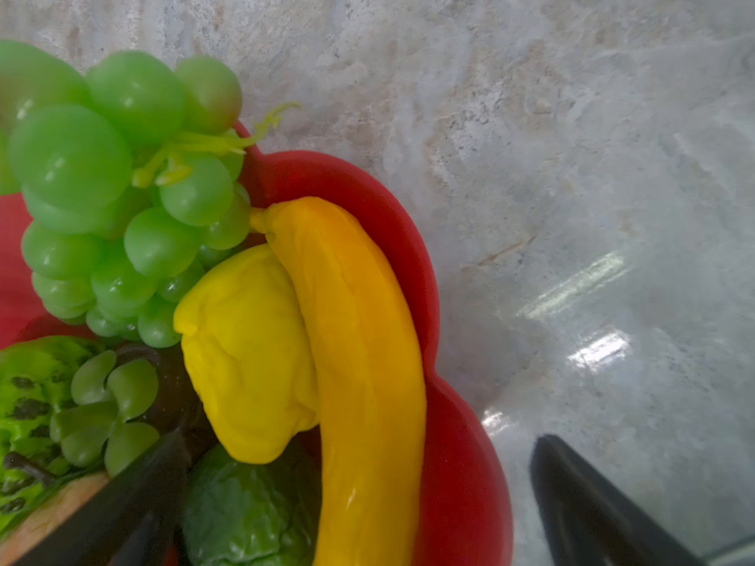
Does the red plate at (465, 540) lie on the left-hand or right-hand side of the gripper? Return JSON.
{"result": "right"}
